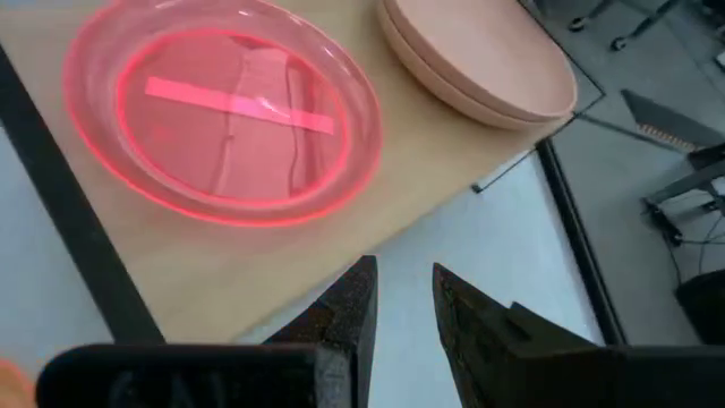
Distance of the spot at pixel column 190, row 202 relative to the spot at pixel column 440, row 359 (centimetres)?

27.2 centimetres.

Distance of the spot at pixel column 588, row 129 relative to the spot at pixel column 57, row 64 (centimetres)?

271.0 centimetres.

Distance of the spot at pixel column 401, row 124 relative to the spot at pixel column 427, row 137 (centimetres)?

2.0 centimetres.

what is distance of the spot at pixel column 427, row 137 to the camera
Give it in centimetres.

24.7 centimetres.

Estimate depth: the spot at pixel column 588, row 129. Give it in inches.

91.7 inches.

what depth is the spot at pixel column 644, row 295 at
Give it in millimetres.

1766 millimetres.

